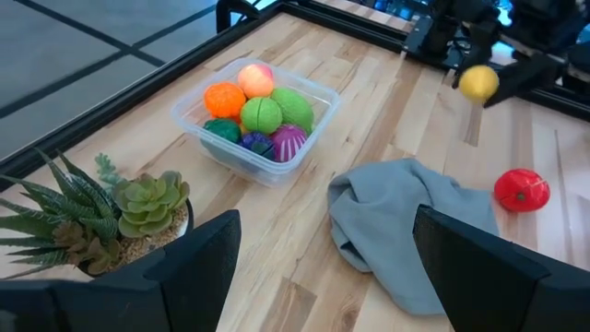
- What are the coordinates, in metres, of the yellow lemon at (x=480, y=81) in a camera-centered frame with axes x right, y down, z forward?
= 0.221, -0.106, 0.358
